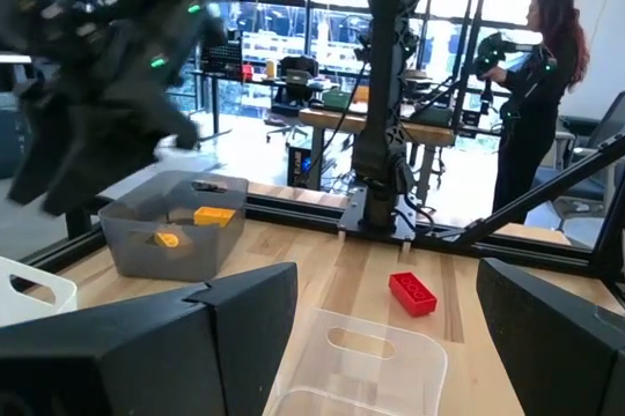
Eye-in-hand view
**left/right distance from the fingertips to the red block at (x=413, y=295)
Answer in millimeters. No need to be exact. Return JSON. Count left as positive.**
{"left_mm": -67}

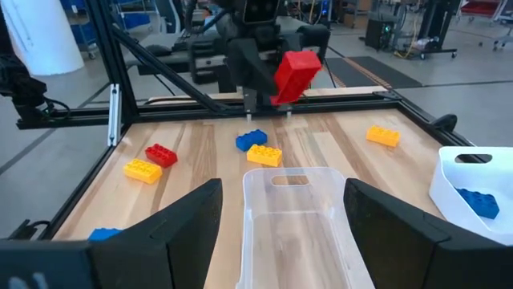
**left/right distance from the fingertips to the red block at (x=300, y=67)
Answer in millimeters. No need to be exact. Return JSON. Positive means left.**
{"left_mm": -25}

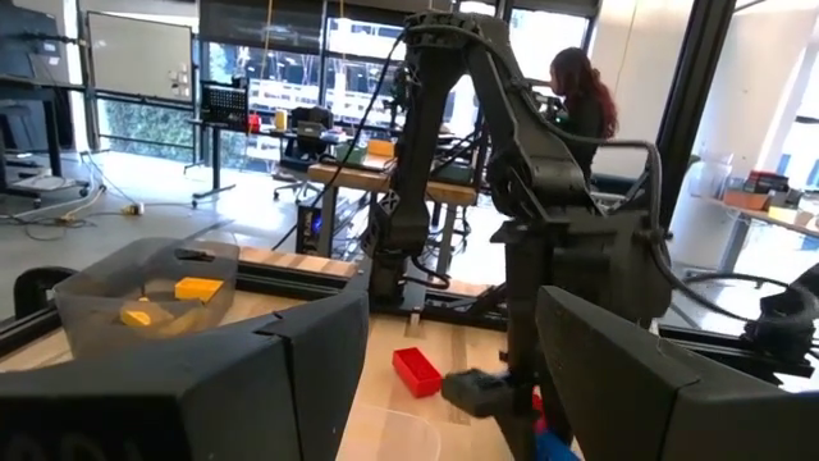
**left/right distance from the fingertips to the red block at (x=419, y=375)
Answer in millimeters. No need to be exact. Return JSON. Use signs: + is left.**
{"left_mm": 5}

